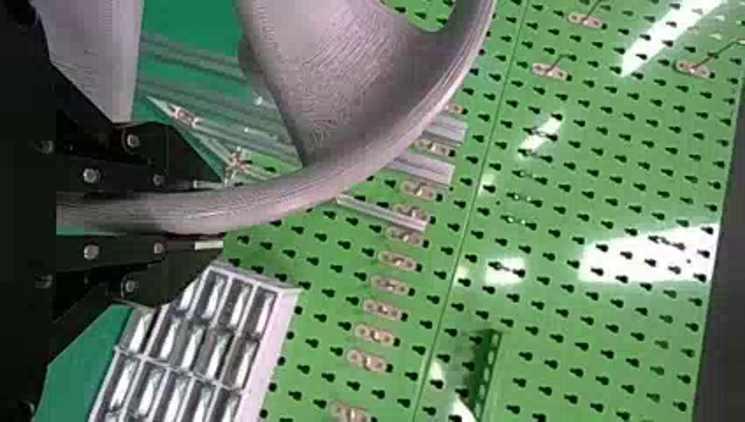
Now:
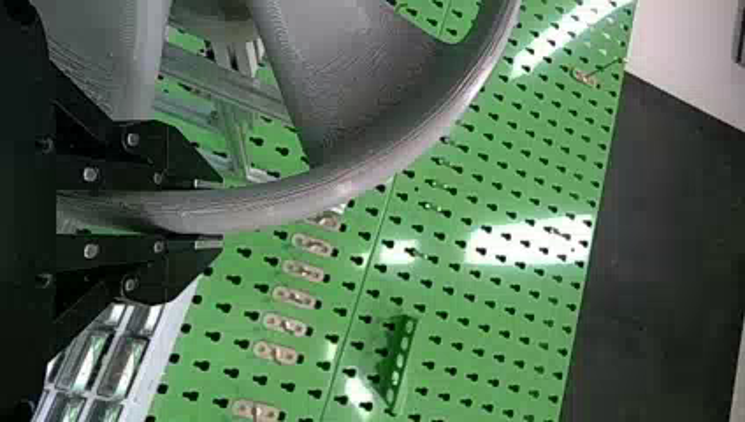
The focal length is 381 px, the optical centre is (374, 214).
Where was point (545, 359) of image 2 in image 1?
[661, 386]
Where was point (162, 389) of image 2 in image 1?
[272, 387]
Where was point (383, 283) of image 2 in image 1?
[468, 297]
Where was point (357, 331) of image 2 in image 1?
[443, 344]
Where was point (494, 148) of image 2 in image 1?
[582, 156]
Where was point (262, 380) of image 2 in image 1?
[355, 386]
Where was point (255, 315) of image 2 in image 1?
[348, 325]
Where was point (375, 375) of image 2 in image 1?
[462, 388]
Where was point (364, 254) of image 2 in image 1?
[448, 268]
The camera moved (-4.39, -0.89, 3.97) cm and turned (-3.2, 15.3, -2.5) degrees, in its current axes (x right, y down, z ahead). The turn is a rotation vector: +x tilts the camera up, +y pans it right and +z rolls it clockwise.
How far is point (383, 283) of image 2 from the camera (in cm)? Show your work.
Match in image 1: (468, 297)
Lens distortion: small
With the camera's turn undone = (468, 297) rotated by (3.2, -15.3, 2.5) degrees = (361, 275)
Disparity in x = 361 - 383 = -22 px
Pixels from centre = 361 - 374 = -13 px
Depth = (focal length * move right - pixels from centre * move ahead) / disparity = (381 * (-4.39) - (-13) * 3.97) / (-22) = (-1672.59 - (-51.61)) / (-22) = -1620.98 / (-22) = 73.7 cm
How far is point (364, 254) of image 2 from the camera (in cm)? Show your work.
Match in image 1: (448, 268)
Lens distortion: small
With the camera's turn undone = (448, 268) rotated by (3.2, -15.3, 2.5) degrees = (343, 247)
Disparity in x = 343 - 364 = -21 px
Pixels from centre = 343 - 374 = -31 px
Depth = (focal length * move right - pixels from centre * move ahead) / disparity = (381 * (-4.39) - (-31) * 3.97) / (-21) = (-1672.59 - (-123.07)) / (-21) = -1549.52 / (-21) = 73.8 cm
